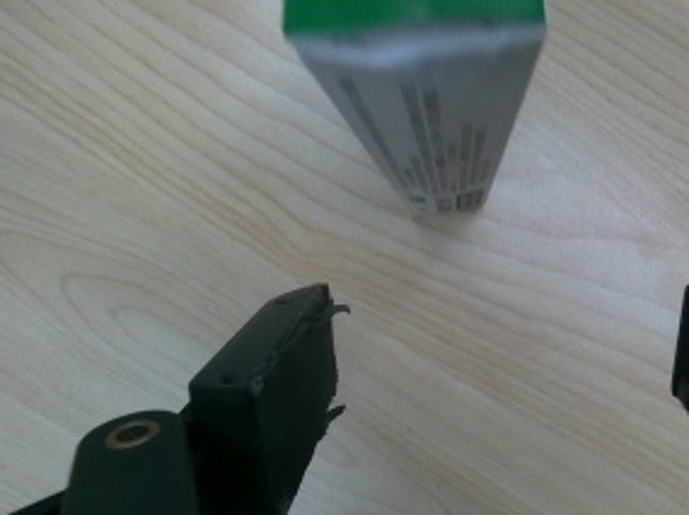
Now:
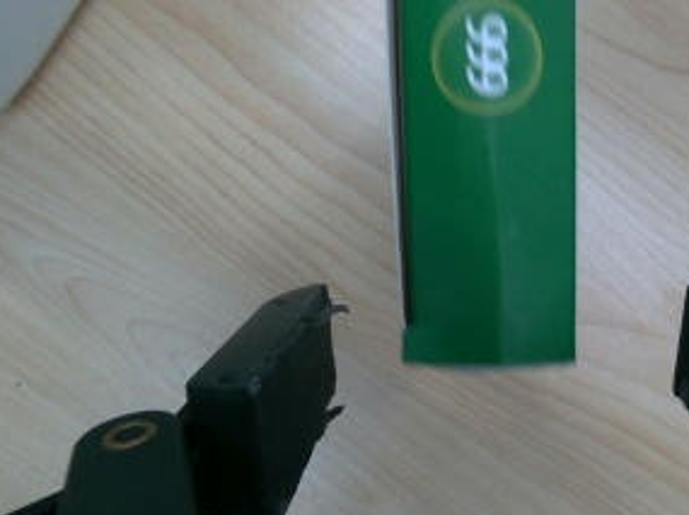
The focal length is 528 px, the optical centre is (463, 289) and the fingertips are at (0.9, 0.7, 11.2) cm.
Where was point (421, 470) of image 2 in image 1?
[409, 423]
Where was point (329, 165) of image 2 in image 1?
[277, 82]
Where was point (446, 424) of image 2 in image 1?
[432, 367]
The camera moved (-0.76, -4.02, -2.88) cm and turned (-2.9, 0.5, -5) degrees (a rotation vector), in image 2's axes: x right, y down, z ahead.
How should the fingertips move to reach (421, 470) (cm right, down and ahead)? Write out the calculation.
Match in image 1: (409, 423)
Lens distortion: small
Corrected for the turn = (409, 423) rotated by (2.9, -0.5, 5) degrees = (395, 390)
Disparity in y = 390 - 470 = -80 px
Pixels from centre = 390 - 289 = 101 px
Depth = (focal length * move down - pixels from centre * move ahead) / disparity = (528 * (-4.02) - 101 * (-2.88)) / (-80) = (-2122.56 - (-290.88)) / (-80) = -1831.68 / (-80) = 22.9 cm
Right of the camera = (x - centre x) * depth / focal length = (421 - 463) * 22.9 / 528 = -1.8 cm
Down from the camera = (y - centre y) * depth / focal length = (470 - 289) * 22.9 / 528 = 7.9 cm
Offset = (right, down, depth) - fingertips = (-1.8, 7.9, 22.9) - (0.9, 0.7, 11.2) = (-2.7, 7.2, 11.7) cm
Would the fingertips close on that exact spot? no
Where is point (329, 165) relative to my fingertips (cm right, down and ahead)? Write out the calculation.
Match in image 1: (277, 82)
Lens distortion: small
Corrected for the turn = (277, 82) rotated by (2.9, -0.5, 5) degrees = (288, 34)
Disparity in y = 34 - 165 = -131 px
Pixels from centre = 34 - 289 = -255 px
Depth = (focal length * move down - pixels from centre * move ahead) / disparity = (528 * (-4.02) - (-255) * (-2.88)) / (-131) = (-2122.56 - 734.4) / (-131) = -2856.96 / (-131) = 21.8 cm
Right of the camera = (x - centre x) * depth / focal length = (329 - 463) * 21.8 / 528 = -5.5 cm
Down from the camera = (y - centre y) * depth / focal length = (165 - 289) * 21.8 / 528 = -5.1 cm
Offset = (right, down, depth) - fingertips = (-5.5, -5.1, 21.8) - (0.9, 0.7, 11.2) = (-6.4, -5.8, 10.6) cm
Would the fingertips close on that exact spot? no
